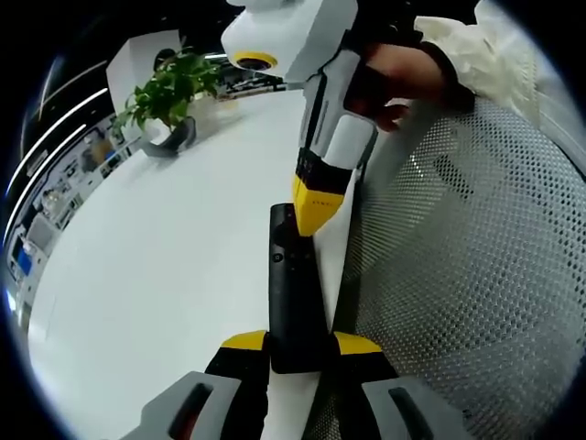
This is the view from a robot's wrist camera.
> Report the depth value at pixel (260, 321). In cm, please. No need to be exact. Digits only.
13
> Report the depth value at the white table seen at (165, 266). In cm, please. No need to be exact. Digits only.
17
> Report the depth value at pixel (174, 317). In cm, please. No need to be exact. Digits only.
13
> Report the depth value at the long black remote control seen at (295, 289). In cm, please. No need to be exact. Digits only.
13
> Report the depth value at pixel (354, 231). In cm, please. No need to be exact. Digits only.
19
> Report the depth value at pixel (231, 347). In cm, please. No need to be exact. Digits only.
8
